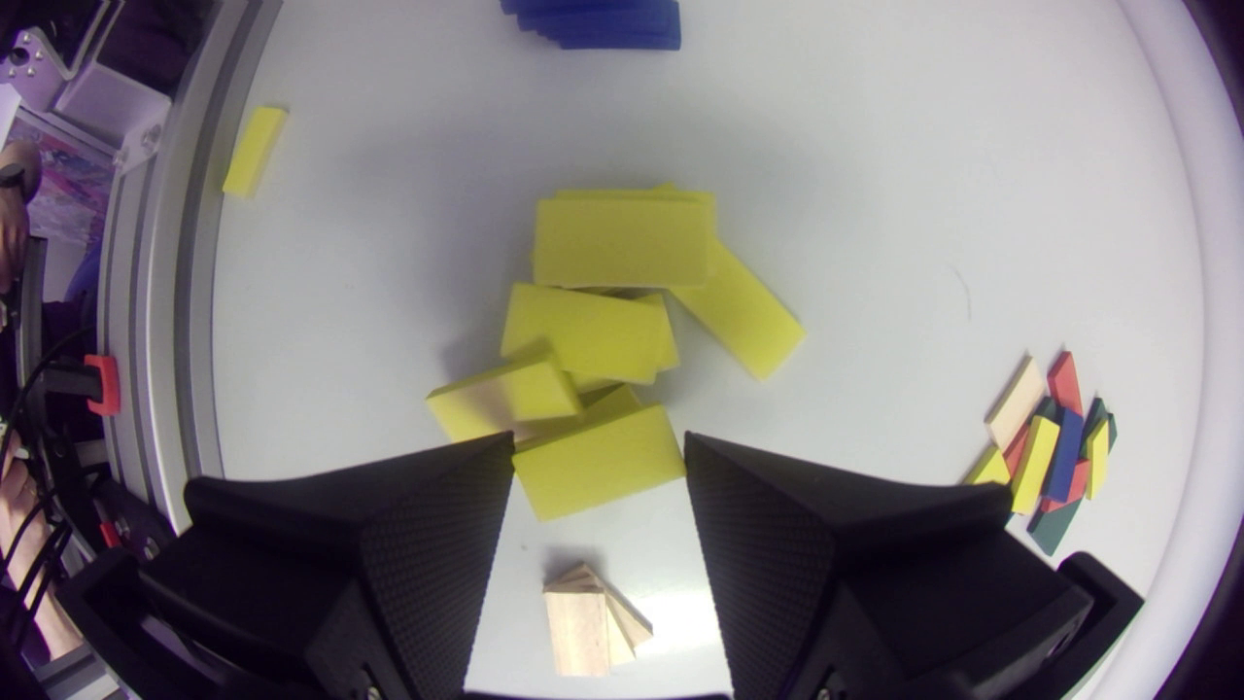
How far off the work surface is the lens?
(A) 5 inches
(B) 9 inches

A

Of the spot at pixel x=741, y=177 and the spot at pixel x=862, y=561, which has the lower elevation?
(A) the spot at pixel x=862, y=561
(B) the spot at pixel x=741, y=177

B

